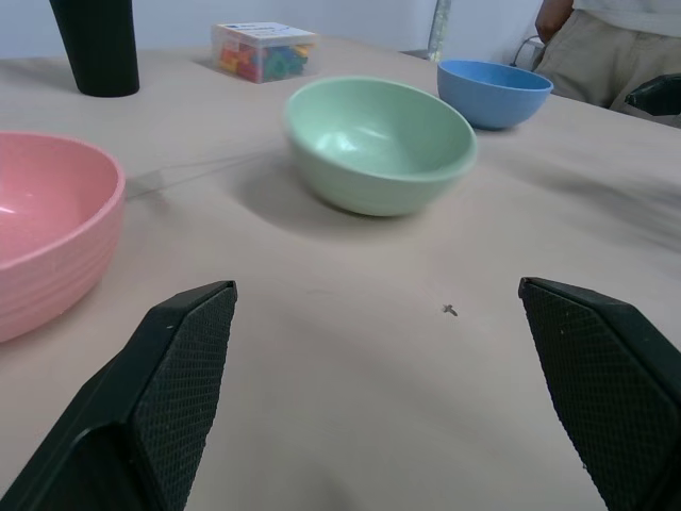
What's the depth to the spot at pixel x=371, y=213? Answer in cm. Its depth is about 28.2 cm.
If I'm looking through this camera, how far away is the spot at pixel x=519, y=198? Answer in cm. Roughly 34.1 cm.
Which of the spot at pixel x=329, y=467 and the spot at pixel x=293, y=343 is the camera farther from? I think the spot at pixel x=293, y=343.
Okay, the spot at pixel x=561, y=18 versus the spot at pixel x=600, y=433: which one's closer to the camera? The spot at pixel x=600, y=433, by the look of it.
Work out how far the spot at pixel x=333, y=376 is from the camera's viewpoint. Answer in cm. Its depth is about 17.8 cm.
